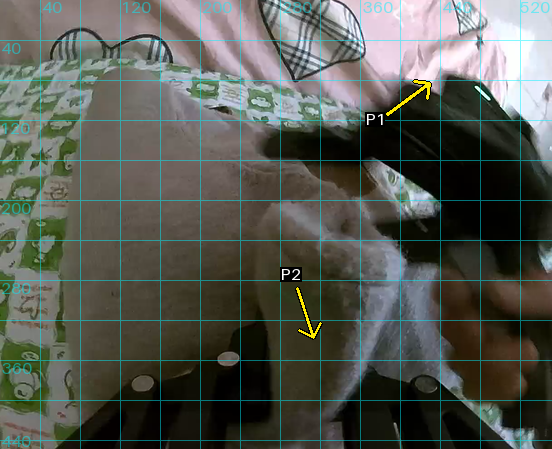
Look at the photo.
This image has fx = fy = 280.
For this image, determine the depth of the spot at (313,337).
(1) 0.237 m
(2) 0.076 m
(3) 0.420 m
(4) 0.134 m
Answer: (2)
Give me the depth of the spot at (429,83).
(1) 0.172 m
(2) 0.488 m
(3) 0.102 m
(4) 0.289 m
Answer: (2)
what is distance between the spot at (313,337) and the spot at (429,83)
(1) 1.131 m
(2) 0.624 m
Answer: (2)
